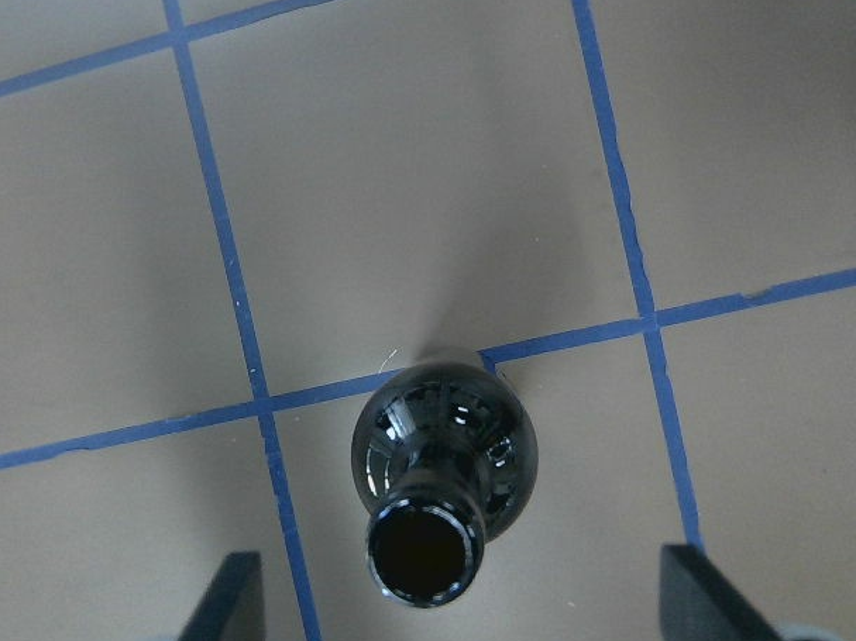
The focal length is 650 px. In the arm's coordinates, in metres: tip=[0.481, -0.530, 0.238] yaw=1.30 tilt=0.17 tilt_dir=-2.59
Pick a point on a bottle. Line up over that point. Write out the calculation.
Bottle: at (468, 450)
Spot straight below the gripper: (457, 563)
Gap right in the image ≈ 0.002 m
Gap up in the image ≈ 0.017 m
Image right, in the arm's axes = (cos(yaw), sin(yaw)) = (cos(1.30), sin(1.30)) = (0.267, 0.964)
Image up, in the arm's axes = (-sin(yaw), cos(yaw)) = (-0.964, 0.267)
Move = gap right × image right + gap up × image up = 0.002 × (0.267, 0.964) + 0.017 × (-0.964, 0.267) = (-0.016, 0.006) m
Target = tip + move = (0.481, -0.530) + (-0.016, 0.006) = (0.465, -0.524) m
Distance to move = √((-0.016)² + 0.006²) = 0.017 m
Lined up already (within 0.02 m)? 0.017 < 0.02, so yes
